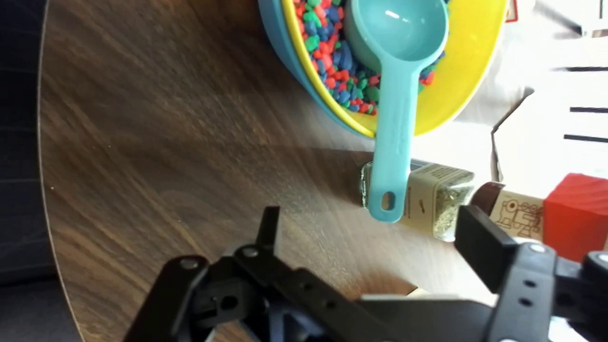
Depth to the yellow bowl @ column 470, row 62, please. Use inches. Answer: 9.8in.
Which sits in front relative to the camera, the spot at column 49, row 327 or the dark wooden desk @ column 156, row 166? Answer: The dark wooden desk @ column 156, row 166.
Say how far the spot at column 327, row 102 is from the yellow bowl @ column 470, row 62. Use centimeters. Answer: 14.3cm.
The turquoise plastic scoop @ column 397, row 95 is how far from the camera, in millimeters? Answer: 182mm.
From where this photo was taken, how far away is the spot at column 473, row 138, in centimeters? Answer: 39.5cm.
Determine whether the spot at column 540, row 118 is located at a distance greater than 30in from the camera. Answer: Nope.
